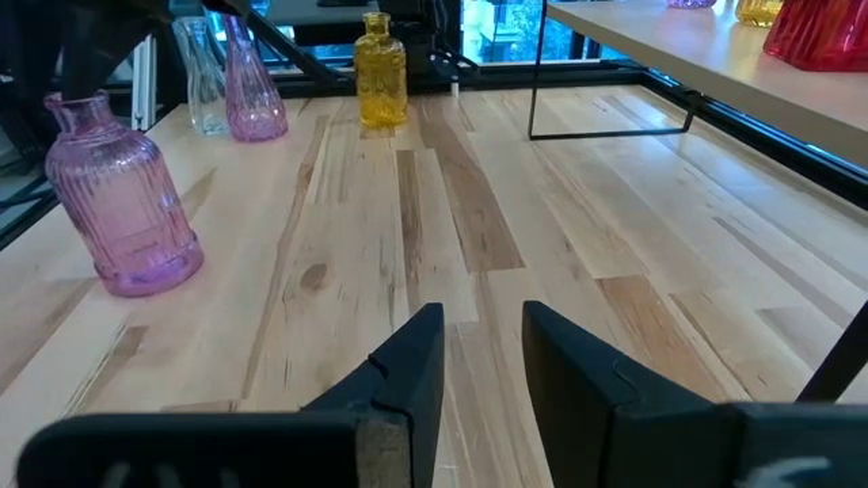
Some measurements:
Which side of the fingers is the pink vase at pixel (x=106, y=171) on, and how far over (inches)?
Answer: left 8
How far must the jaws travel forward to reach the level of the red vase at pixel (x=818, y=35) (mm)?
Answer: 140
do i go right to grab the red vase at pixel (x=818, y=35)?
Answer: Yes
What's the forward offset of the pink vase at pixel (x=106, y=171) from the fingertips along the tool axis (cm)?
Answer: 16
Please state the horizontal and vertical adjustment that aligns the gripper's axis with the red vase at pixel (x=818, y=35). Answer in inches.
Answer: right 7, up 3
